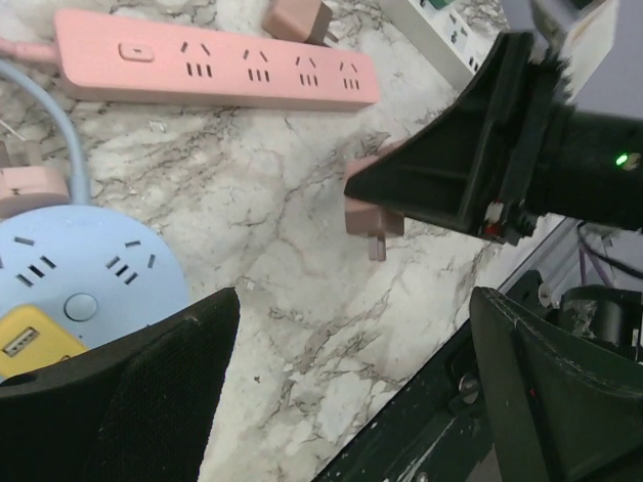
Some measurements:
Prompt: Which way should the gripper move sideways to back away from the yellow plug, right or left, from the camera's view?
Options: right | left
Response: right

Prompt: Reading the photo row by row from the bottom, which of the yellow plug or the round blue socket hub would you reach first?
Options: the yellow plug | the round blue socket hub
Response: the yellow plug

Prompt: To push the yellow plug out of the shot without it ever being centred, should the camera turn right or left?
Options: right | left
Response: right

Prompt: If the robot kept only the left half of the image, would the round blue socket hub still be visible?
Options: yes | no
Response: yes

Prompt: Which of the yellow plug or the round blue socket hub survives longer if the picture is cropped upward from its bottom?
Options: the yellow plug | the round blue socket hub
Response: the round blue socket hub

